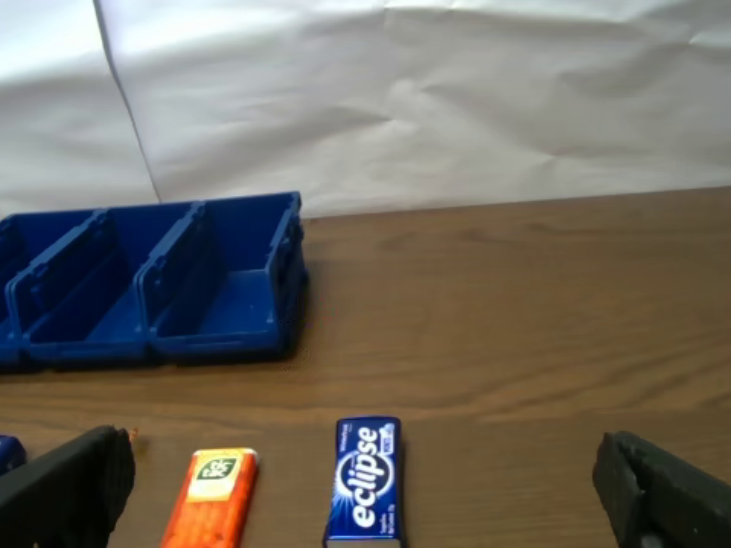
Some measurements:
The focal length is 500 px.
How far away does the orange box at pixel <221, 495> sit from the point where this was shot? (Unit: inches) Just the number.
10.7
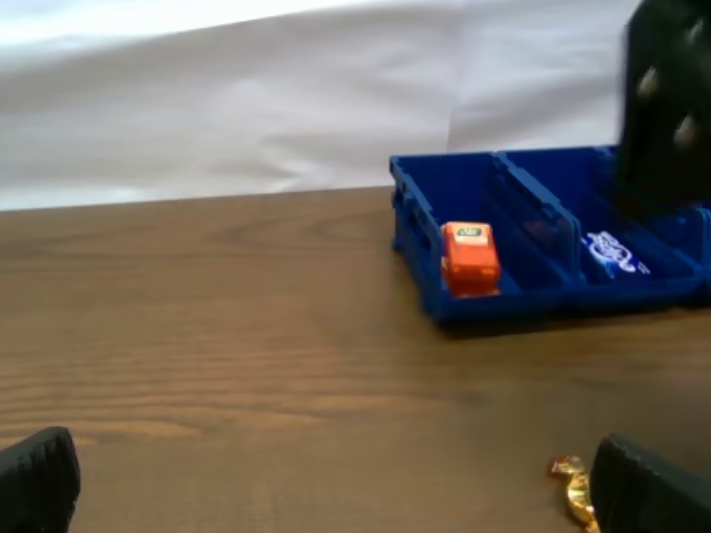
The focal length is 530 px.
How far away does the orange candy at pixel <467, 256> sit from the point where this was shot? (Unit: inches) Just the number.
16.3
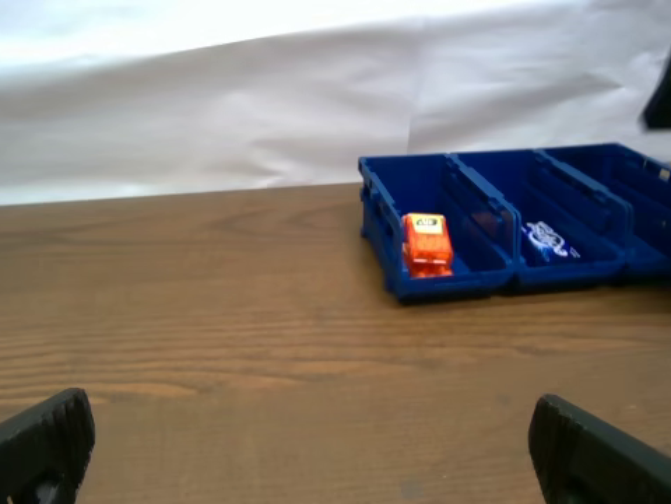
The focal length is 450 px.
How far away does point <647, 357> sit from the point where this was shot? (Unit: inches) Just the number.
14.1
